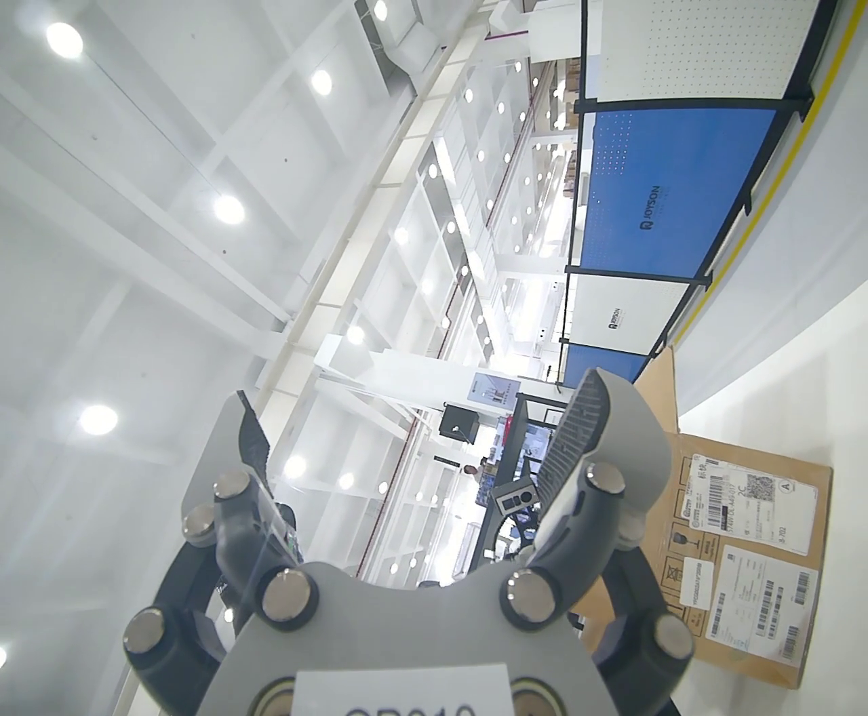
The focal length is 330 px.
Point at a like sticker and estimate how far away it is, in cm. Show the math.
Pixel: (403, 692)
Edges: (295, 689), (510, 689)
Span in the image = 510 − 295 = 215 px
Real span ≈ 3.3 cm
Depth = focal length × real span ÷ span in the image = 330 × 3.3 ÷ 215 = 5.1 cm
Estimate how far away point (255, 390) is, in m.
4.663
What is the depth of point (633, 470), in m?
0.074
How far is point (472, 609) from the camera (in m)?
0.057
